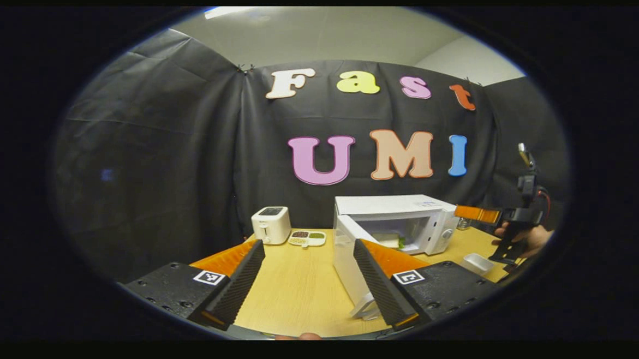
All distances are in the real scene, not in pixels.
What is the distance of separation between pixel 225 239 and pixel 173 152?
0.56m

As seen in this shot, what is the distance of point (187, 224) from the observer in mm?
563

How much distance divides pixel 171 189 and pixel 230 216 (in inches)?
15.32

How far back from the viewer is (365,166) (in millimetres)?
788

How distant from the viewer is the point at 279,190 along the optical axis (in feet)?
2.83

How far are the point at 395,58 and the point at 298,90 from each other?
0.77m

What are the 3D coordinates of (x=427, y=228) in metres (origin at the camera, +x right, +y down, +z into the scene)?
(0.354, 0.181, 0.473)

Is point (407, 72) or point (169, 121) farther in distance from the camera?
point (407, 72)

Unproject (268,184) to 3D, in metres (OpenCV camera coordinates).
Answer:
(-0.263, 0.031, 0.864)

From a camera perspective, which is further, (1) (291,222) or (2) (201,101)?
(1) (291,222)

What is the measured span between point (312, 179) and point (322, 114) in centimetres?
35.8

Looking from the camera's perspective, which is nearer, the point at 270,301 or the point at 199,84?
the point at 270,301

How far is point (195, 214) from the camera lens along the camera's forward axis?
1.992 ft

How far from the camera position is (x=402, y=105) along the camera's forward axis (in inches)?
28.31

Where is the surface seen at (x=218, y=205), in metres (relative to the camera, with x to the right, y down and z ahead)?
(-0.496, 0.150, 0.742)

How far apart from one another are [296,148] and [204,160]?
444 mm

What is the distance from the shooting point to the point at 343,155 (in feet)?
2.60

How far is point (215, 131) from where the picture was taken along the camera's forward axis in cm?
71.2

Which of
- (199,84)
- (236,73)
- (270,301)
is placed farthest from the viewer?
(236,73)

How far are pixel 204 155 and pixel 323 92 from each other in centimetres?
65.9

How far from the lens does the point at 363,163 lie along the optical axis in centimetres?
78.7

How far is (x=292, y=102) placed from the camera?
0.79 m

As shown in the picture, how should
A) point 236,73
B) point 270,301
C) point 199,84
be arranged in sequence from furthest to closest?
point 236,73 → point 199,84 → point 270,301
